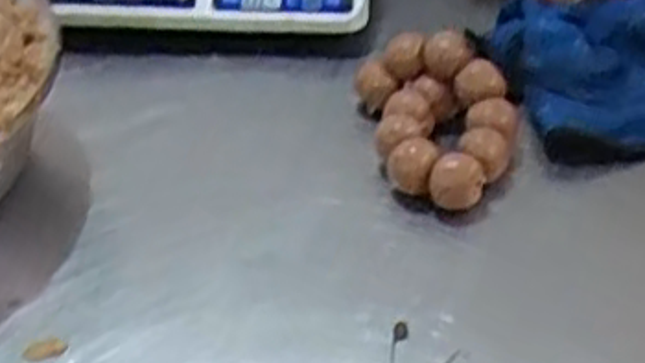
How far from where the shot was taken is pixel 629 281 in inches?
26.63

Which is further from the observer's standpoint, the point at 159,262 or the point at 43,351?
the point at 159,262

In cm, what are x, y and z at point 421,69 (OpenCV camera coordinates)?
(7.2, -8.1, 75.7)

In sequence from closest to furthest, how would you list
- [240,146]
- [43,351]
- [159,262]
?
[43,351], [159,262], [240,146]

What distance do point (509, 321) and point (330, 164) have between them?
0.196 meters

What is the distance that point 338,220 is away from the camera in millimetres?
707

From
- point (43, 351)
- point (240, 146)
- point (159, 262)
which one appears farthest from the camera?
point (240, 146)

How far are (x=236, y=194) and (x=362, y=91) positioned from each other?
0.404 feet

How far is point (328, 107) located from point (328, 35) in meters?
0.056

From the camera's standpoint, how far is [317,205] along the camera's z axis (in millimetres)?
724

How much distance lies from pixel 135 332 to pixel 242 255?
0.088 metres

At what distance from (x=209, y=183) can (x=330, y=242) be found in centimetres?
11.7

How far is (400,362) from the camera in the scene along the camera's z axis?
612 mm

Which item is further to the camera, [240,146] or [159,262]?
[240,146]

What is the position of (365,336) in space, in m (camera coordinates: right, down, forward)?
(0.026, 0.094, 0.628)

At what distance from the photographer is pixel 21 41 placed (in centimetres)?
69.3

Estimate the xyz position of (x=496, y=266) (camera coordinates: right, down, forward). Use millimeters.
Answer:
(113, 55, 666)

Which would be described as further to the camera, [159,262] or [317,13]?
[317,13]

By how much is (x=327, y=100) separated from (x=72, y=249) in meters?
0.231

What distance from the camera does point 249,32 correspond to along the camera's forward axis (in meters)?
0.832

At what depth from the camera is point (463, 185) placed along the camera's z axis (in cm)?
69.8

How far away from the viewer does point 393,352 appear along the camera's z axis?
0.615m

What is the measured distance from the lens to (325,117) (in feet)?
2.663
